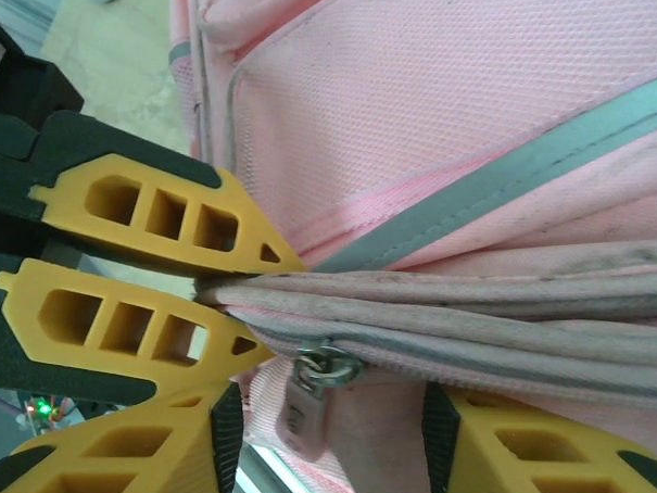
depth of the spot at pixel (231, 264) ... 11 cm.
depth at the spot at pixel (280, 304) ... 9 cm.
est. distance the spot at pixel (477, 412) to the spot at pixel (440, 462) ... 2 cm.
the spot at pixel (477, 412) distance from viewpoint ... 7 cm.
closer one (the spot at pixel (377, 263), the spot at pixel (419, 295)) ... The spot at pixel (419, 295).
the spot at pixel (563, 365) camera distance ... 7 cm.
